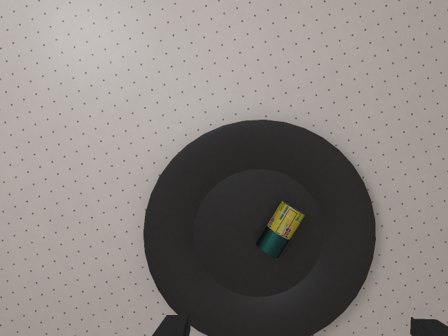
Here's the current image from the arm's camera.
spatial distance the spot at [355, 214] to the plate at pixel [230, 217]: 12.4 cm
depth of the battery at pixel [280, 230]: 41.6 cm
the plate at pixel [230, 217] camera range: 44.2 cm
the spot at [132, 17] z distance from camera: 42.8 cm
